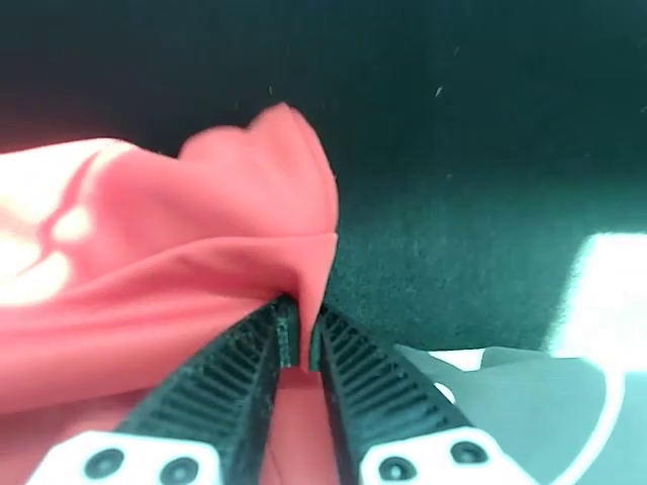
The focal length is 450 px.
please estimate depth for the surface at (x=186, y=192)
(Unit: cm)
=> 13.9 cm
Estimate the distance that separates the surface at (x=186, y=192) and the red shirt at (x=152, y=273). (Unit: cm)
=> 2.6 cm
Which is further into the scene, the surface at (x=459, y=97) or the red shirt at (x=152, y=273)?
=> the surface at (x=459, y=97)
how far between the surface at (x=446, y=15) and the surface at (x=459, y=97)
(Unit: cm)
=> 3.9 cm
